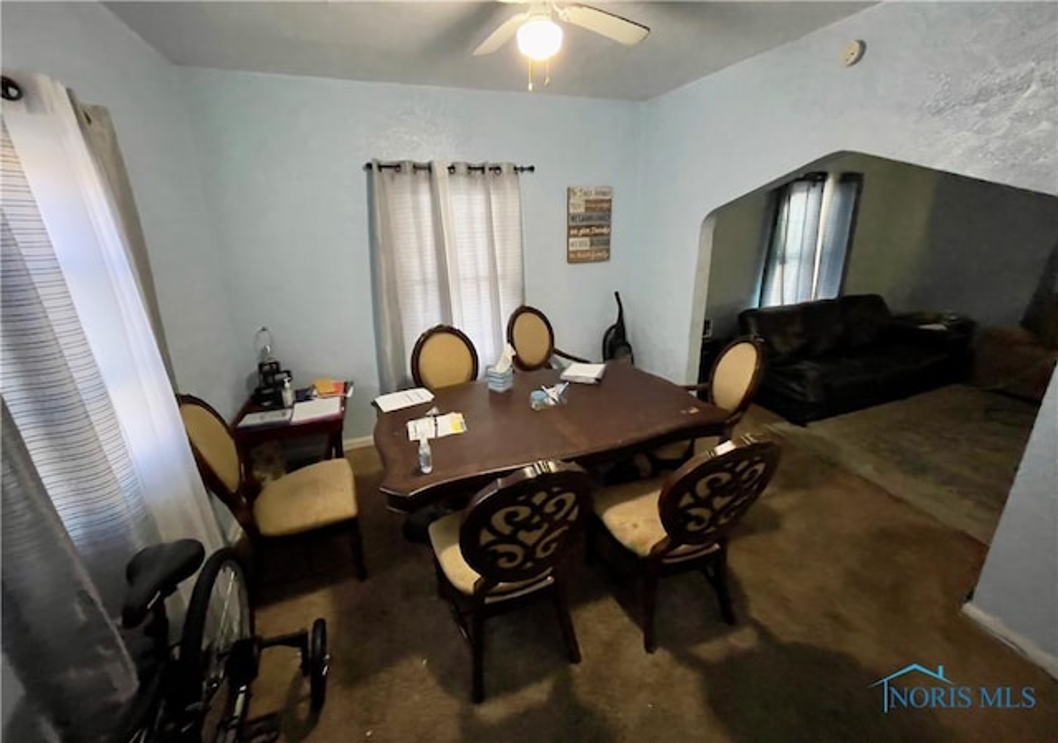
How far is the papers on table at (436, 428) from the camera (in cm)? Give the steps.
Opposite edges: (407, 431), (465, 422)
Real span ≈ 27.2 cm
Span in pixels = √((465 − 407)² + (431 − 422)²) = 59 px
Focal length ≈ 420 px
Depth = focal length × real span / span in pixels = 420 × 27.2 / 59 = 193.6 cm
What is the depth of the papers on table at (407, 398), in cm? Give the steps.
Opposite edges: (375, 406), (432, 393)
Real span ≈ 31.6 cm
Span in pixels = √((432 − 375)² + (406 − 393)²) = 58 px
Depth = focal length × real span / span in pixels = 420 × 31.6 / 58 = 228.8 cm
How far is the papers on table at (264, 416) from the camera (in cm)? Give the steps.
Opposite edges: (239, 421), (292, 415)
Real span ≈ 31.1 cm
Span in pixels = √((292 − 239)² + (421 − 415)²) = 53 px
Depth = focal length × real span / span in pixels = 420 × 31.1 / 53 = 246.5 cm
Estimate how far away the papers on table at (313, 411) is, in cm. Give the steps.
Opposite edges: (292, 414), (342, 404)
Real span ≈ 31.2 cm
Span in pixels = √((342 − 292)² + (414 − 404)²) = 51 px
Depth = focal length × real span / span in pixels = 420 × 31.2 / 51 = 256.9 cm
